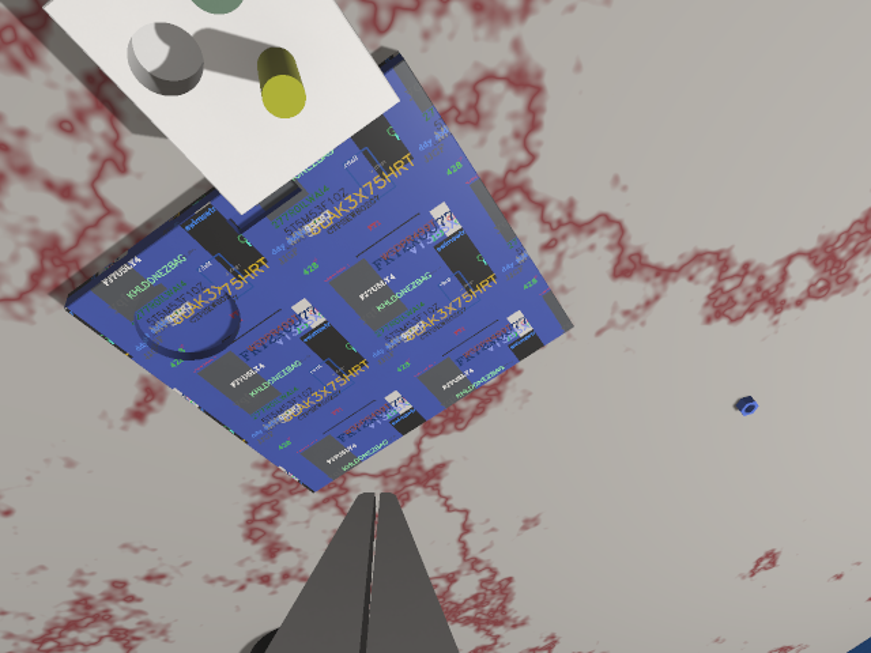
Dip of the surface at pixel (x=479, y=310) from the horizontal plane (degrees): 0°
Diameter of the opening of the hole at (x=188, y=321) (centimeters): 5 cm
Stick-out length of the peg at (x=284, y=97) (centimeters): 3 cm
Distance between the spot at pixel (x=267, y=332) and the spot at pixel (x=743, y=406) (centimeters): 35 cm
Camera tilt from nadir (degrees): 39°
